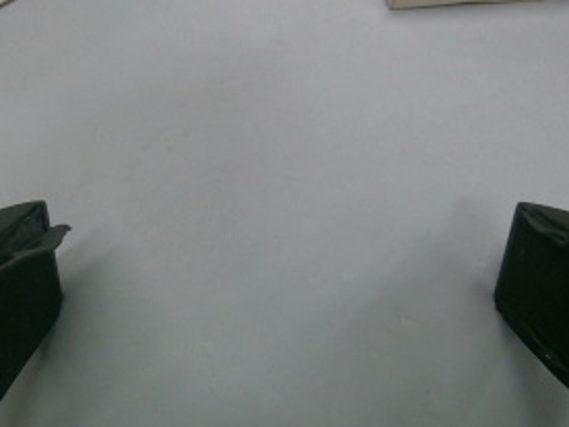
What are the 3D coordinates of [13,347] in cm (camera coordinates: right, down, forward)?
(-4.3, 2.1, 6.7)

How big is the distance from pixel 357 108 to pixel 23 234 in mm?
85

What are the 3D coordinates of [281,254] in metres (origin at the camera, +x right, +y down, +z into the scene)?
(-0.001, 0.009, 0.101)

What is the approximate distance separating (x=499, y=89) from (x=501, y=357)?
7.1 cm

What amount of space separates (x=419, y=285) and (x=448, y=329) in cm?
1.1

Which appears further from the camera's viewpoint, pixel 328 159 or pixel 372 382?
pixel 328 159

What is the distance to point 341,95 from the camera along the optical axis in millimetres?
121

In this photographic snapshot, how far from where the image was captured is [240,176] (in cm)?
10.8

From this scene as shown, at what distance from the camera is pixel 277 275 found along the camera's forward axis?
0.326 feet

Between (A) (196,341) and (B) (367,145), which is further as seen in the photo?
(B) (367,145)

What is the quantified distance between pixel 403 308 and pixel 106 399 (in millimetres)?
65

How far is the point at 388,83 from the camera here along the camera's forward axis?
12.4 centimetres

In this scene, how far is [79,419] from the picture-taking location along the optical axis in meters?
0.084

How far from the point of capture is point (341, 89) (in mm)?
122

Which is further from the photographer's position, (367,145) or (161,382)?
(367,145)

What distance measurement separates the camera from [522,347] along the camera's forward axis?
0.098m

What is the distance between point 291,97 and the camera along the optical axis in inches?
4.69

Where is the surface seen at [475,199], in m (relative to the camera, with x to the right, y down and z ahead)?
(0.046, -0.003, 0.111)

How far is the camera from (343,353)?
0.308ft

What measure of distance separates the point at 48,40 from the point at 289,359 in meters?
0.107
